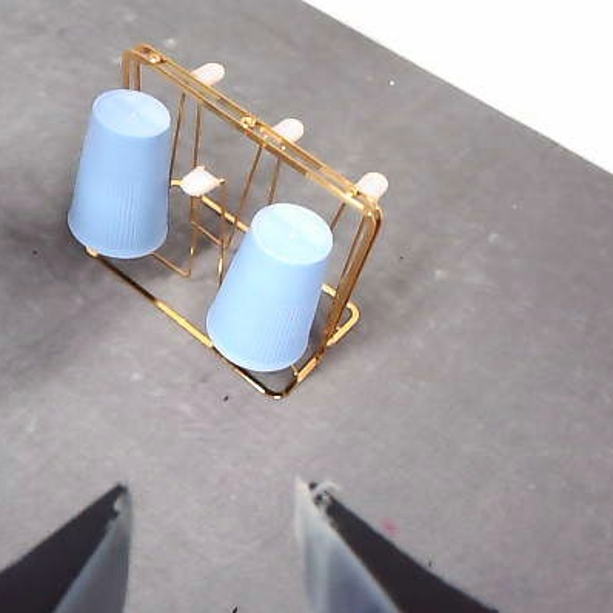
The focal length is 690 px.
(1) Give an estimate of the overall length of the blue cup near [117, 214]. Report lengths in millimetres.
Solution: I'd say 122 millimetres.
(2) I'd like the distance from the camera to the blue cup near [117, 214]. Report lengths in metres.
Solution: It's about 0.518 metres away.
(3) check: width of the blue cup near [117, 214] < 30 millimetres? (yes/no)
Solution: No.
